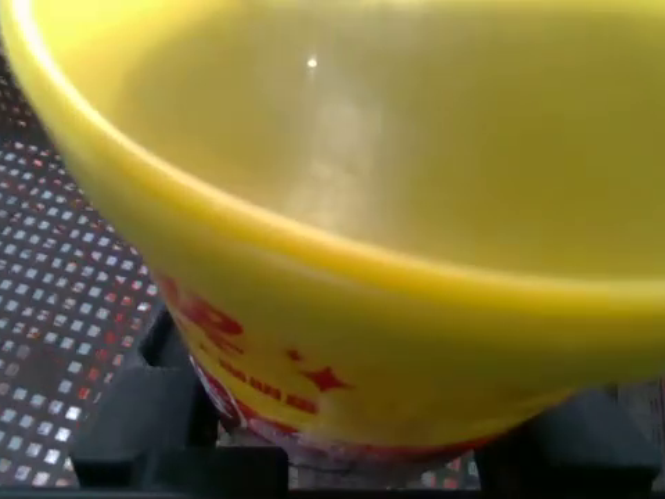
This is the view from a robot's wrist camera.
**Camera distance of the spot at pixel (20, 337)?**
The camera sees the spot at pixel (20, 337) at a depth of 23.2 cm.

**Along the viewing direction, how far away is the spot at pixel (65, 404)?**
From the lens, the spot at pixel (65, 404) is about 22.1 cm away.

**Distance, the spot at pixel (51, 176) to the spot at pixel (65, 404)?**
The estimated distance from the spot at pixel (65, 404) to the spot at pixel (51, 176) is 14.2 cm.

